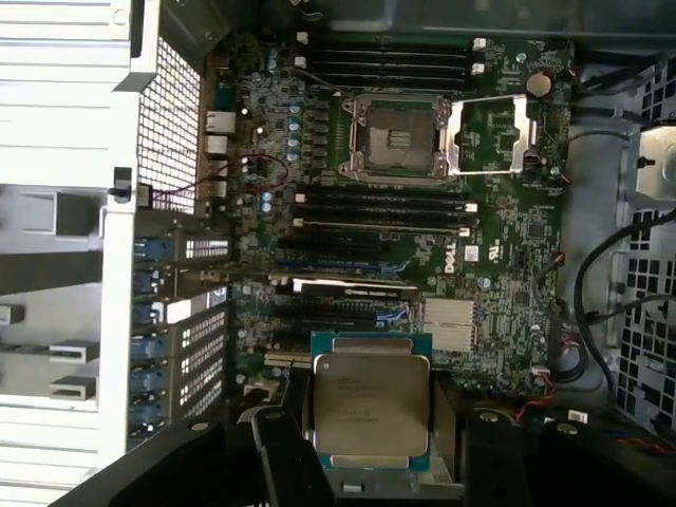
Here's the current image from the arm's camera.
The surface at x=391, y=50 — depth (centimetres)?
The depth of the surface at x=391, y=50 is 36 cm.
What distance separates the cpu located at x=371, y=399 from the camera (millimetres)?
From the lens, the cpu located at x=371, y=399 is about 156 mm away.
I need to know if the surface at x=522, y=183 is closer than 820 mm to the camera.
yes
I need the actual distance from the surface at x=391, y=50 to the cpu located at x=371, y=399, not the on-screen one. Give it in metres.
The distance of the surface at x=391, y=50 from the cpu located at x=371, y=399 is about 0.31 m.
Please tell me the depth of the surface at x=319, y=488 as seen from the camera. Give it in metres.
From where the picture was taken, the surface at x=319, y=488 is about 0.08 m away.
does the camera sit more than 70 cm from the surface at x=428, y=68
no
